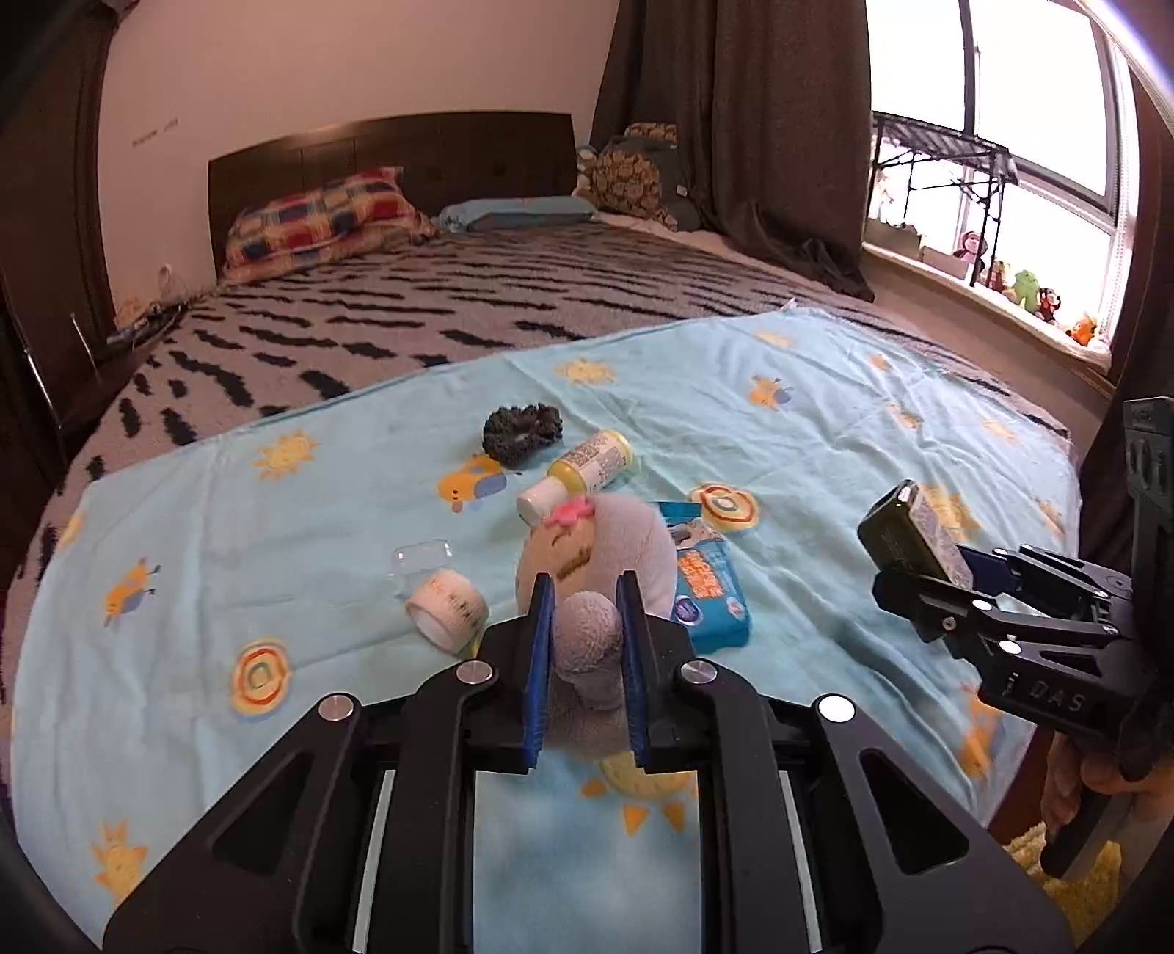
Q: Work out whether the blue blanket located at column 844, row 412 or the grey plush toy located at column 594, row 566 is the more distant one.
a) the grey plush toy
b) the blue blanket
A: b) the blue blanket
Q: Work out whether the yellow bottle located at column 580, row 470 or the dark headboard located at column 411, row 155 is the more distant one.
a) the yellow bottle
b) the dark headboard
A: b) the dark headboard
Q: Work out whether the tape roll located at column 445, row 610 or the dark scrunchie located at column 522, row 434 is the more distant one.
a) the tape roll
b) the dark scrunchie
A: b) the dark scrunchie
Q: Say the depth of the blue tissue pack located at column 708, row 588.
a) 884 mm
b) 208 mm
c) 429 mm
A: b) 208 mm
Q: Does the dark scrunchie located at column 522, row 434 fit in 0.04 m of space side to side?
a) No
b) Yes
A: a) No
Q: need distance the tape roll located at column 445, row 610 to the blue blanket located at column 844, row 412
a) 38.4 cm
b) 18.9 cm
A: a) 38.4 cm
